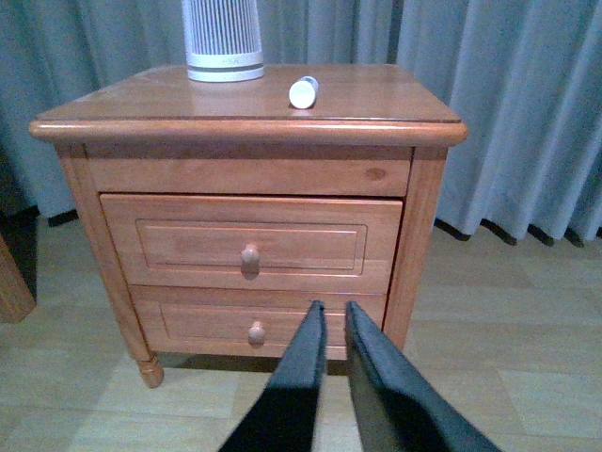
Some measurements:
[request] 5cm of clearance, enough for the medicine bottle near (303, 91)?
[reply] yes
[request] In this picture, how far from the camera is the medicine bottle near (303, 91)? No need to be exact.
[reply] about 41cm
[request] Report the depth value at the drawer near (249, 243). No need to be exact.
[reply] about 48cm
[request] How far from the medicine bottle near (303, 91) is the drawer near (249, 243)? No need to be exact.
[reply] about 20cm
